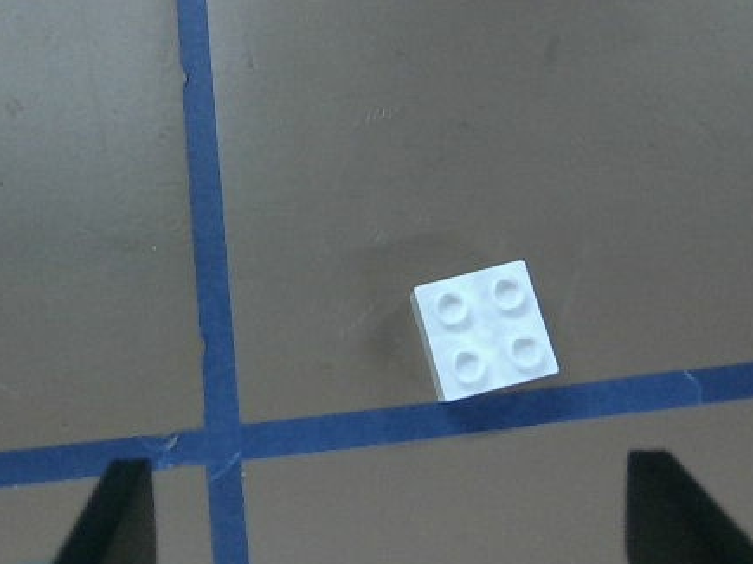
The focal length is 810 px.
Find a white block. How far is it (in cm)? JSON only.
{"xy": [485, 336], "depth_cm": 21.7}
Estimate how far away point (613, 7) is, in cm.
26.1
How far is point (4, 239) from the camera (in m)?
0.25
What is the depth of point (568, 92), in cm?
25.4
